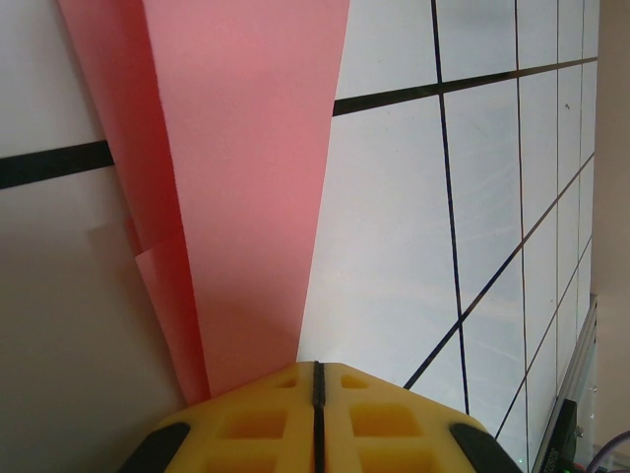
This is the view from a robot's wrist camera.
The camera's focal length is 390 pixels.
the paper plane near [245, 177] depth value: 0.079 metres
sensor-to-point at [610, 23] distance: 0.425 metres
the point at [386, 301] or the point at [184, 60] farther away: The point at [386, 301]
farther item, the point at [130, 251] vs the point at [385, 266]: The point at [385, 266]
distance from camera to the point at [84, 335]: 0.062 metres
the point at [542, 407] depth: 0.328 metres
